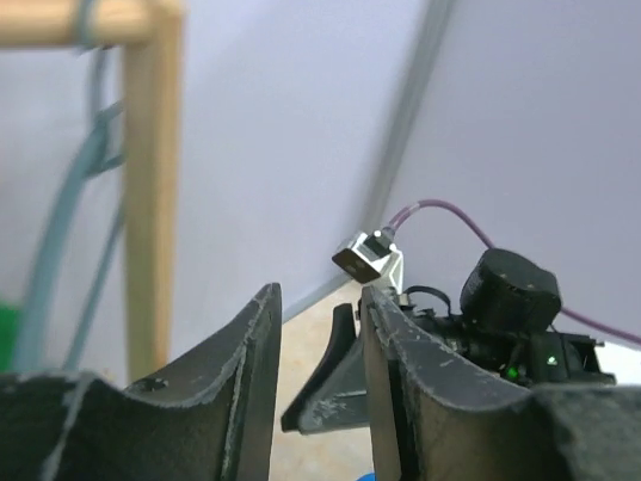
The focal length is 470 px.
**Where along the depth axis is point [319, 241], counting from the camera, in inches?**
36.6 inches

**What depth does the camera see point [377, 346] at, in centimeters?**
9.4 centimeters

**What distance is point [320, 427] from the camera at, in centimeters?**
32.5 centimeters

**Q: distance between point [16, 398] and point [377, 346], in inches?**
2.8 inches

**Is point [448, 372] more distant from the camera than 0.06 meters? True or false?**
true

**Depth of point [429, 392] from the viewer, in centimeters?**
6.7 centimeters

